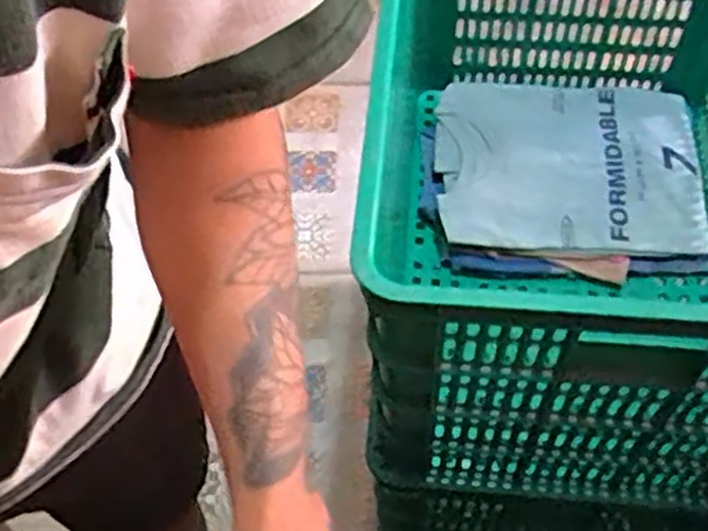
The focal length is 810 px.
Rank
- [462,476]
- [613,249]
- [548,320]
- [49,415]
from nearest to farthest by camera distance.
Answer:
[49,415], [548,320], [462,476], [613,249]

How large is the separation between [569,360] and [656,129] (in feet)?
1.834

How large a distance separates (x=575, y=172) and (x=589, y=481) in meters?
0.408

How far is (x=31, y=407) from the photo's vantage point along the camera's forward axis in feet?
1.621

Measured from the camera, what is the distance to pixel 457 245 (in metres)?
0.988

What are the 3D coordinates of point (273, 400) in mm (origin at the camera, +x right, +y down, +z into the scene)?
(-39, 66, 394)

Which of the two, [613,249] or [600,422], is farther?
[613,249]

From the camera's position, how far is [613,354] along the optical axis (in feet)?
1.952

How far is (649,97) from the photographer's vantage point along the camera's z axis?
3.592ft

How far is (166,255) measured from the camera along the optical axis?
41.0 cm

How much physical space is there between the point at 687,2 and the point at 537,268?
0.366 meters

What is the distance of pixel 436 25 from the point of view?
1.063 meters

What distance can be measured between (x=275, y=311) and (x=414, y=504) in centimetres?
61.3

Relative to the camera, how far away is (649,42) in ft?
3.440

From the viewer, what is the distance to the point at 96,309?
0.489 meters

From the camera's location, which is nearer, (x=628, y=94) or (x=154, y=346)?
(x=154, y=346)

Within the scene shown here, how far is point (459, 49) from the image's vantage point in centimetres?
110.0

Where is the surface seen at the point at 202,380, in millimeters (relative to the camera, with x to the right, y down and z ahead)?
(-76, 58, 406)

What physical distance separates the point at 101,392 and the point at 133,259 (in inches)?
3.58

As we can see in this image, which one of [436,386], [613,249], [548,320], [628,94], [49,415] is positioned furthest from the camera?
[628,94]

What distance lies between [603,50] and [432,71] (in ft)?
0.756

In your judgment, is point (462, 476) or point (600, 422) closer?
point (600, 422)

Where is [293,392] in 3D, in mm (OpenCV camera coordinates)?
(-30, 64, 407)
